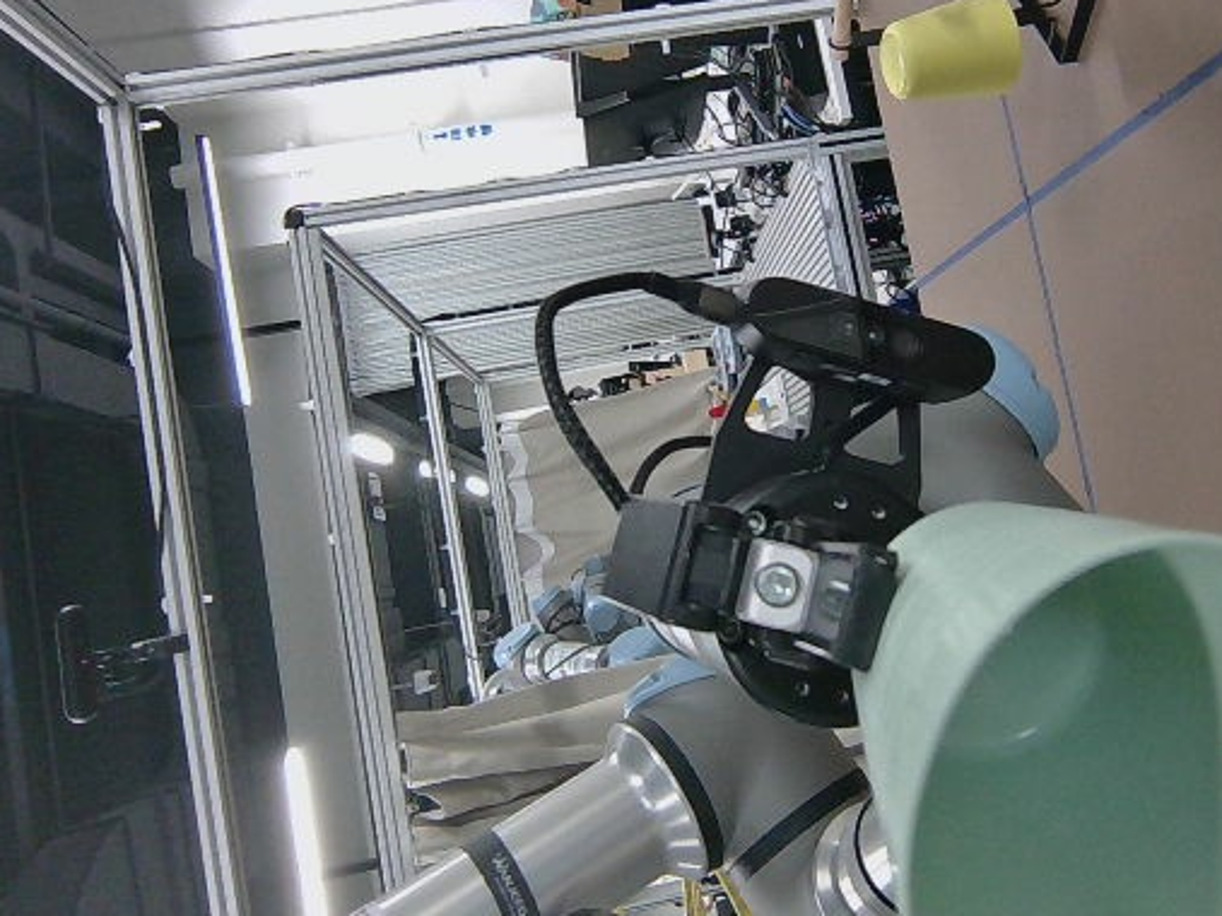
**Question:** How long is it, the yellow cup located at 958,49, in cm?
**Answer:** around 10.0 cm

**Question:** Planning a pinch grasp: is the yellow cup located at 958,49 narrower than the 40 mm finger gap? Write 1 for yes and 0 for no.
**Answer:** 0

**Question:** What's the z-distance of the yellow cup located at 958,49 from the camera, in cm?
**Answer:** around 79.8 cm

